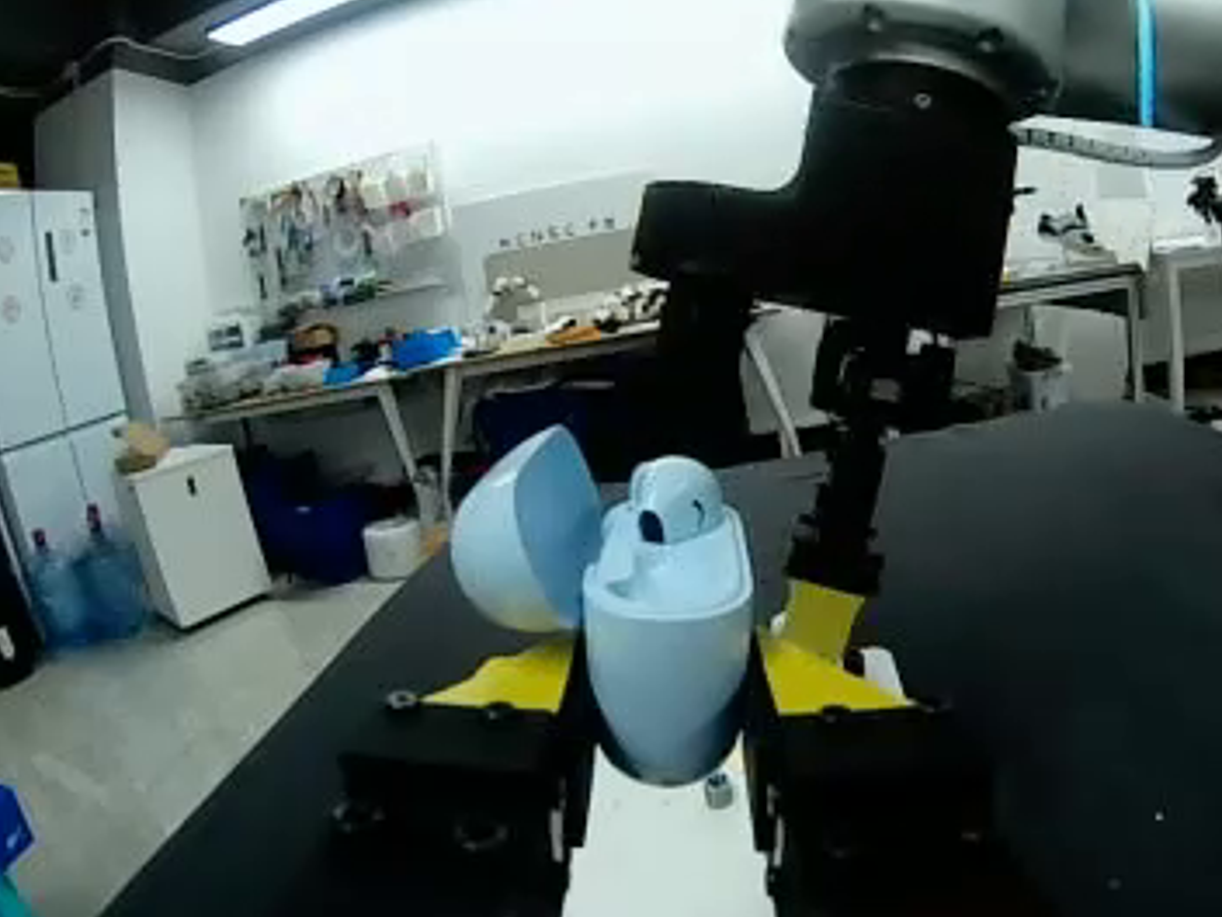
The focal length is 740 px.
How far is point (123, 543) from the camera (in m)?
2.21
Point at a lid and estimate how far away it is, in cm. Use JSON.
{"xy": [525, 533], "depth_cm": 9.9}
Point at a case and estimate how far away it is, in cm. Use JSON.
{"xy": [664, 626], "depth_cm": 9.2}
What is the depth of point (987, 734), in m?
0.26
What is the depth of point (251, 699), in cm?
169.0
